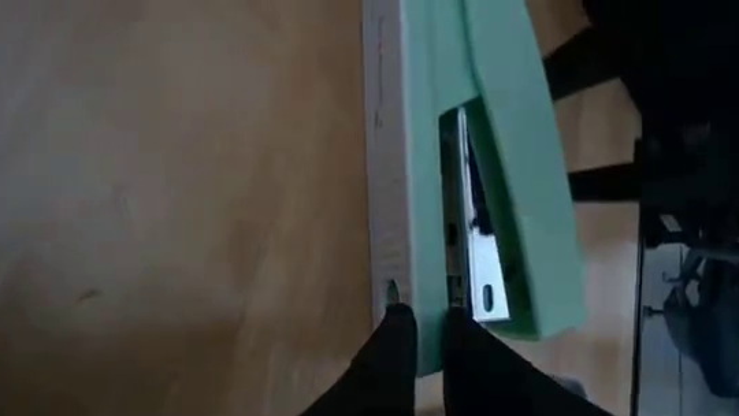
Input: Which way is the stapler seen at (x=468, y=163), left or right of the gripper jaws?
Output: right
Input: To aim the TCP right at the stapler seen at (x=468, y=163), is that up or down in the image?
Output: up
Input: How far must the end effector move forward until its tips are level with the stapler seen at (x=468, y=163)?
Output: 2.5 cm
